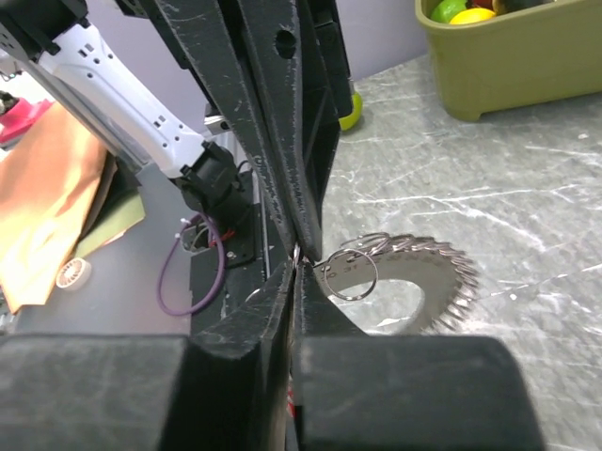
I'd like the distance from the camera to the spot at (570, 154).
Approximately 48.1 centimeters
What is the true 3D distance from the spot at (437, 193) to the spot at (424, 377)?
Approximately 52.1 centimeters
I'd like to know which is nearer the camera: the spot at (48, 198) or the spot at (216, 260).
The spot at (216, 260)
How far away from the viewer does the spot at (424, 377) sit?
Approximately 3.2 centimeters
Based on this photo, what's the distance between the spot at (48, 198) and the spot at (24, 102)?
Approximately 63.7 centimeters
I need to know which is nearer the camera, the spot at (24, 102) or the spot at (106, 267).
The spot at (106, 267)
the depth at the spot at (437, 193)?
Approximately 52.0 centimeters
